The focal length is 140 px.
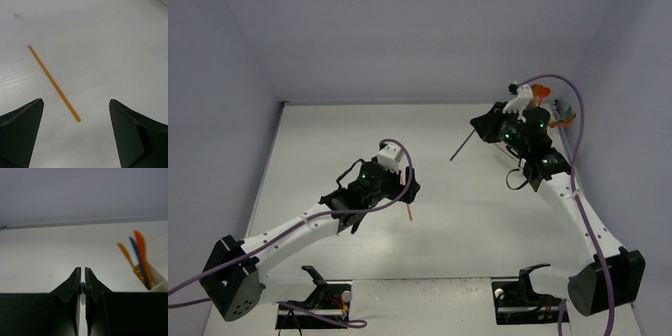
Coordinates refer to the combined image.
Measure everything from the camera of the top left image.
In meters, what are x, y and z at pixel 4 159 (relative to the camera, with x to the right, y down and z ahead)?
(-0.045, 0.043, 0.076)

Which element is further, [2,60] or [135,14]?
[135,14]

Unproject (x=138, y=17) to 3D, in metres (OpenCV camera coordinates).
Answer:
(0.148, -0.180, 0.374)

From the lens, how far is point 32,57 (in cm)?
27.8

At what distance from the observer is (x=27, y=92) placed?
0.26 meters

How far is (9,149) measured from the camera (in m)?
0.08

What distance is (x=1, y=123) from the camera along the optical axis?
0.08 metres

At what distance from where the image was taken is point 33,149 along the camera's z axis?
0.823 feet

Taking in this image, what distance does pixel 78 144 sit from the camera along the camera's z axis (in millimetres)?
276

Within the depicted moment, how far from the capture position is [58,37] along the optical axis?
0.30 metres

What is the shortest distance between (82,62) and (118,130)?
0.695 feet

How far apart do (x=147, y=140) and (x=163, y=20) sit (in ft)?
1.45

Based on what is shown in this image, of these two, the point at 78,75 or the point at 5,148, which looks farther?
the point at 78,75

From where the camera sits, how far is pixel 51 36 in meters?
0.30

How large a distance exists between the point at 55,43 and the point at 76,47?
47 mm

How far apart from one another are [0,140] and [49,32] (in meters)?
0.27

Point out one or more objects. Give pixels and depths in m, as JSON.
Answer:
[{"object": "thin orange stick-like utensil", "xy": [54, 83], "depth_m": 0.280}]

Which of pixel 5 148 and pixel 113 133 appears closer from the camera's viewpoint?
pixel 5 148
